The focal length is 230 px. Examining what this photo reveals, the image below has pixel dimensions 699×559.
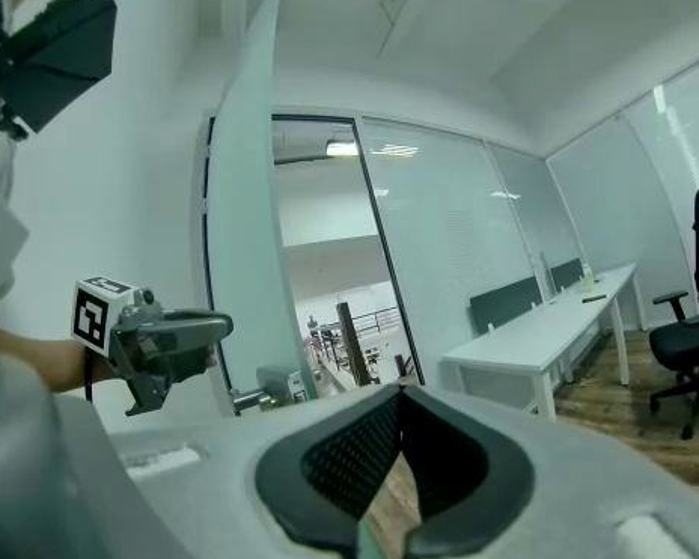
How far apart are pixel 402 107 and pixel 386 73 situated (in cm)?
45.0

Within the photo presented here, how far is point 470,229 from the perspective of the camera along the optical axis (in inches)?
52.62

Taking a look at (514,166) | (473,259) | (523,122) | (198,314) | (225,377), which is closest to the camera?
(198,314)

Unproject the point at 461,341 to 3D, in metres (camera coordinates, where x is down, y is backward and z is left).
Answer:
(0.362, -1.158, -0.622)

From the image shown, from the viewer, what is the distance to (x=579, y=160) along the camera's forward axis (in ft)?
4.86

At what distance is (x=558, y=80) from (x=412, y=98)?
6.473ft

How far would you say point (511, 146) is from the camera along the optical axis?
1694 mm

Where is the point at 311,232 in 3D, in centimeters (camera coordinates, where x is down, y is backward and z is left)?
(-61.5, -303.8, 52.1)

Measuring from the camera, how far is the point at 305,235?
9.887 feet

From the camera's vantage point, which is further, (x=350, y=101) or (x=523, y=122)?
(x=523, y=122)

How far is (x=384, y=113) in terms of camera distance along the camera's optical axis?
137.5 cm

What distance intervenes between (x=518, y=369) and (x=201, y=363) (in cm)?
88.3

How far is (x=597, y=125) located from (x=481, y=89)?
1400mm

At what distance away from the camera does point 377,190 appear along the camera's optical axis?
122.9cm

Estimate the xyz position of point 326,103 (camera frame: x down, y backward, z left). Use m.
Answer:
(-1.138, -1.275, 0.205)

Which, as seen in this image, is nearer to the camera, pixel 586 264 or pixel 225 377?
pixel 225 377

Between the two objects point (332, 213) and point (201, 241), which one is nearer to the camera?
point (201, 241)

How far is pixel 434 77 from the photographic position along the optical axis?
165.7cm

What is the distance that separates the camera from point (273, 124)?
116.7 centimetres

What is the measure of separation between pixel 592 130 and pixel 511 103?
1.19 metres

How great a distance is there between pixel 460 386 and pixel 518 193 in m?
1.71

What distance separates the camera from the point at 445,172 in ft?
4.57

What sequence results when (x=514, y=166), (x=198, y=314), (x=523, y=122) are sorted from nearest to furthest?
(x=198, y=314) → (x=514, y=166) → (x=523, y=122)
